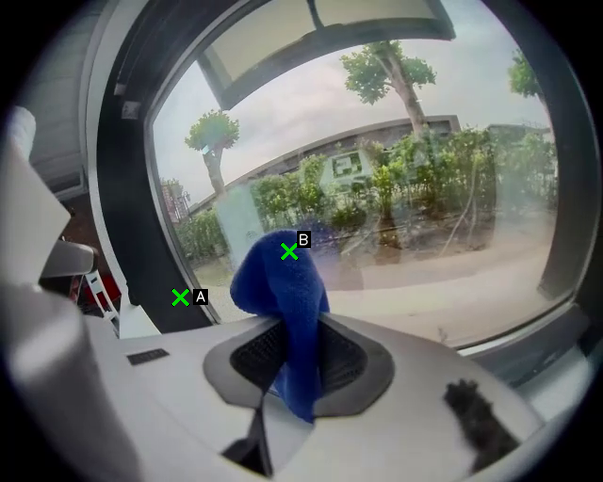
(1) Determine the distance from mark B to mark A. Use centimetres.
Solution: 36.6 cm
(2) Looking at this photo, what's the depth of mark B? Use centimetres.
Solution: 8.4 cm
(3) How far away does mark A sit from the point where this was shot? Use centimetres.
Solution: 27.0 cm
